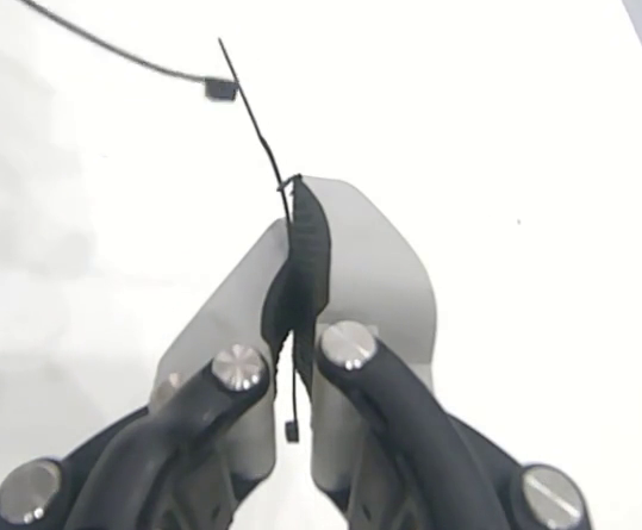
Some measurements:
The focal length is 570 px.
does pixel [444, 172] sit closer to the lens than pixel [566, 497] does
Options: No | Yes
No
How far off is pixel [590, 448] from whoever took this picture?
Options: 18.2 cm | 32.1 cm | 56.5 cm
32.1 cm
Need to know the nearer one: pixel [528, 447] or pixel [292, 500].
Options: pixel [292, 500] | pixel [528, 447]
pixel [292, 500]
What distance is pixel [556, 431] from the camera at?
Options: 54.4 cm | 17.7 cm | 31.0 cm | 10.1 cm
31.0 cm
